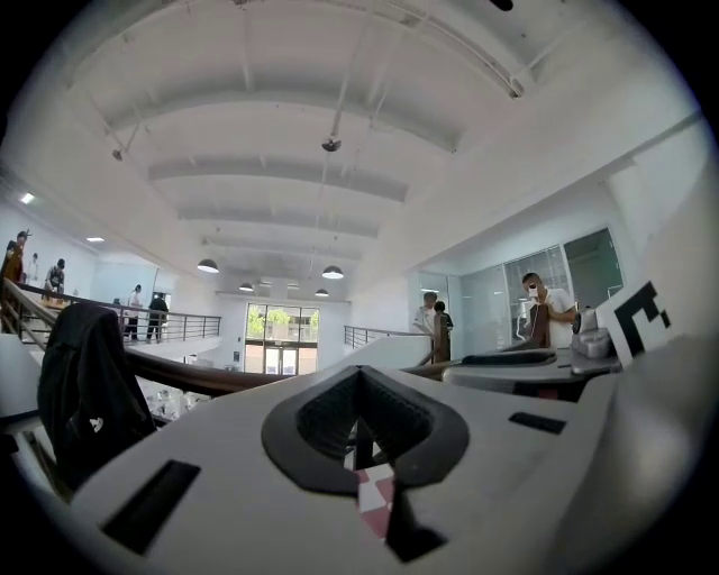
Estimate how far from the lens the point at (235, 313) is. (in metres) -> 5.67
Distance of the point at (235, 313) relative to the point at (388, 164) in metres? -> 6.88
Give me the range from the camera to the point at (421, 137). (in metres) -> 1.71
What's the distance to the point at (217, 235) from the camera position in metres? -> 4.02
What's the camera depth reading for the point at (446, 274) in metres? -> 3.84
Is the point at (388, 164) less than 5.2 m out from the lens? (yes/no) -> yes
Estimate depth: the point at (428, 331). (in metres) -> 2.42
